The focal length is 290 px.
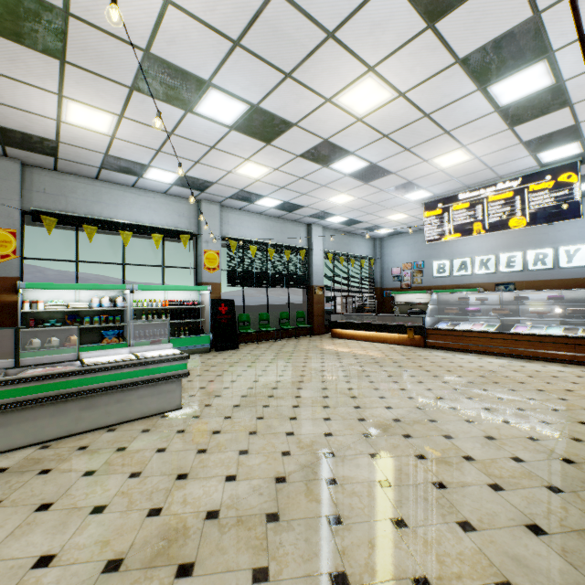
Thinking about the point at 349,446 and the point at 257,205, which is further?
the point at 257,205

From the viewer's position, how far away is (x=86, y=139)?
20.1 ft

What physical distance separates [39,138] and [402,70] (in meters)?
7.08

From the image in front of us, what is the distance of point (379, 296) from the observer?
16.2m

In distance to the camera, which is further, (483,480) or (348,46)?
(348,46)

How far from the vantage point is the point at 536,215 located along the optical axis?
803 cm

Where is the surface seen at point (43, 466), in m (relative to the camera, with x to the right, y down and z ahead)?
(-2.40, 1.68, 2.82)

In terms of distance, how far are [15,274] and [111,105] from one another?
4658 millimetres

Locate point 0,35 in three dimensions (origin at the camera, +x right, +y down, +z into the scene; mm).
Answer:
(-3725, -3282, 3730)

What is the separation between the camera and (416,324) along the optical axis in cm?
952

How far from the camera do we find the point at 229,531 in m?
1.98

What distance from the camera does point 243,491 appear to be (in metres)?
2.39

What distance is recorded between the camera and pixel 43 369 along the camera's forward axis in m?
3.45

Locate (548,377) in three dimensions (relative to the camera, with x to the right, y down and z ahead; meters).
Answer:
(4.87, 1.62, 5.55)

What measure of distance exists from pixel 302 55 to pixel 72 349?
7.57 m

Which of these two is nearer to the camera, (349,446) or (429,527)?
(429,527)

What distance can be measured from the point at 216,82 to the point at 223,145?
188 cm

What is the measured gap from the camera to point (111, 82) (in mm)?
4562

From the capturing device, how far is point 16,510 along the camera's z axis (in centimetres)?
222

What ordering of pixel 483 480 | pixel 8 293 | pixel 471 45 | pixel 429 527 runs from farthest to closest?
pixel 8 293, pixel 471 45, pixel 483 480, pixel 429 527

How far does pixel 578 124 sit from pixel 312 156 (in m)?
5.42

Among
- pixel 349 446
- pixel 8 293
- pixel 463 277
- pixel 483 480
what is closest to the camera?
pixel 483 480

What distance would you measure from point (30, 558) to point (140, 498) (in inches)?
26.2
